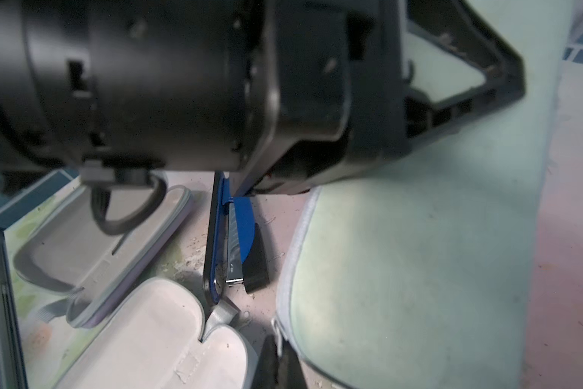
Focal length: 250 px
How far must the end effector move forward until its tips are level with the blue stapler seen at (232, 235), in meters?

0.166 m

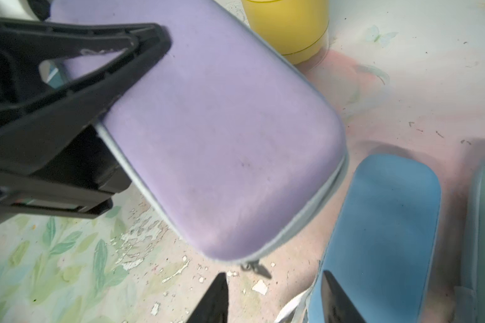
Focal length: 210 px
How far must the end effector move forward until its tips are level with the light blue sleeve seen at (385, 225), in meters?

0.082 m

